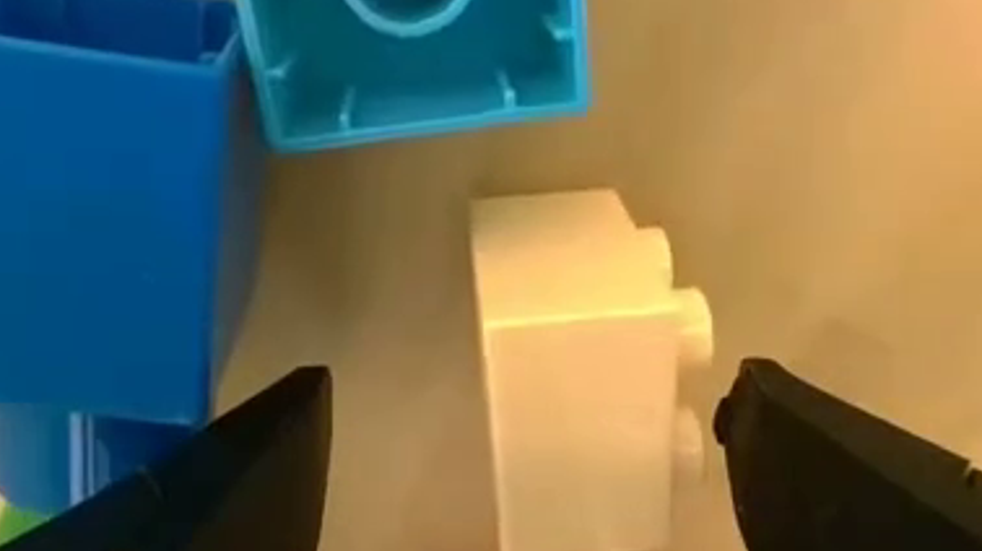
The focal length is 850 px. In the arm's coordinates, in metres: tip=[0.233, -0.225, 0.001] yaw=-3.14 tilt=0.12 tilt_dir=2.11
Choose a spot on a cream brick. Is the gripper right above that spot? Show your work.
Cream brick: pixel (578, 378)
Spot straight below the gripper: (526, 396)
Offset right in the image ≈ 0.002 m
Offset up in the image ≈ 0.015 m
Image right, in the arm's axes = (cos(yaw), sin(yaw)) = (cos(-3.14), sin(-3.14)) = (-1.000, -0.002)
Image up, in the arm's axes = (-sin(yaw), cos(yaw)) = (0.002, -1.000)
Move = offset right · image right + offset up · image up = 0.002 · (-1.000, -0.002) + 0.015 · (0.002, -1.000) = (-0.002, -0.015) m
New position = tip + move = (0.233, -0.225) + (-0.002, -0.015) = (0.231, -0.240) m
Length of the move = √((-0.002)² + (-0.015)²) = 0.015 m
Lined up (within 0.02 m)? 0.015 < 0.02, so yes
